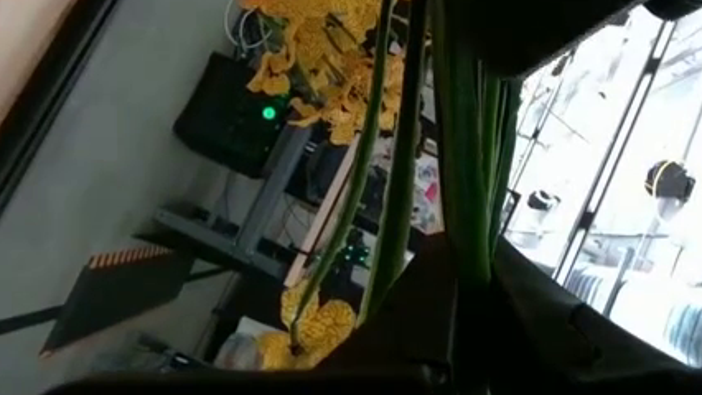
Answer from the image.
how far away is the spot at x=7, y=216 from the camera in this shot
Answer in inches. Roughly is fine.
Depth: 76 in.
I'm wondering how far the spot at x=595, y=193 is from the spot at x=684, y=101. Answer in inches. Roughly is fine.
Approximately 34 in.
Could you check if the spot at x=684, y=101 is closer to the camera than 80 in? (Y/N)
N
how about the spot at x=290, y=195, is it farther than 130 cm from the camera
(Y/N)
Y
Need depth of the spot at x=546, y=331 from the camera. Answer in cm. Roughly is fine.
Depth: 6 cm.
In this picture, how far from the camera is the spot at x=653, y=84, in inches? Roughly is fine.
Roughly 136 in from the viewpoint.
